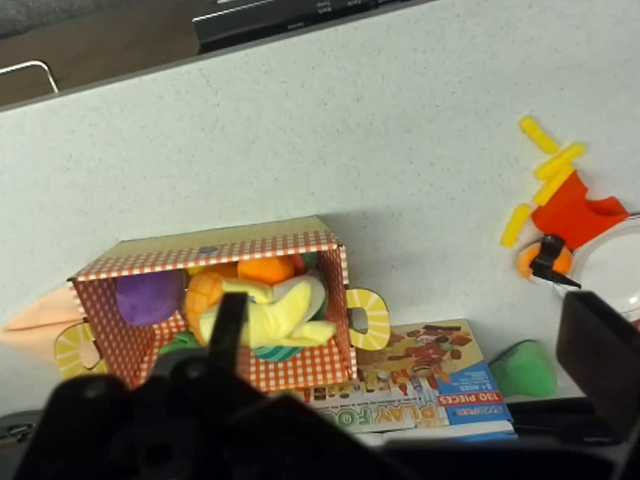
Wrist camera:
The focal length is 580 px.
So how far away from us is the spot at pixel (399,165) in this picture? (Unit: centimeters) ~62.2cm
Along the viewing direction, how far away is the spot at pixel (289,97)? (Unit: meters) ~0.574m
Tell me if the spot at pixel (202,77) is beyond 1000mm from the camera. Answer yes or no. no
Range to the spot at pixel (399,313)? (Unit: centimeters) ~73.4cm
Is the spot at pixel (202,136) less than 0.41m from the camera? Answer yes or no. no
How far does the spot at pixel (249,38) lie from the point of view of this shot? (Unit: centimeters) ~61.1cm
